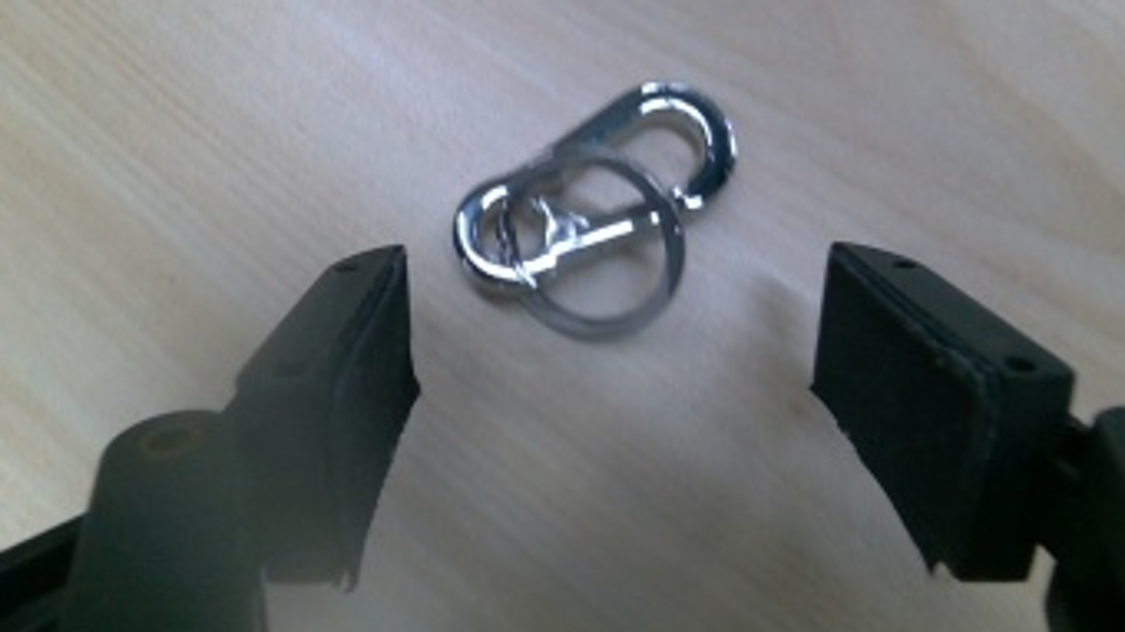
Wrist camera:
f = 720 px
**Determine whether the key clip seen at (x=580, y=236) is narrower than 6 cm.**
Yes

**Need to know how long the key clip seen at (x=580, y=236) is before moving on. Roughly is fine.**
The longest measurement of the key clip seen at (x=580, y=236) is around 5 cm.

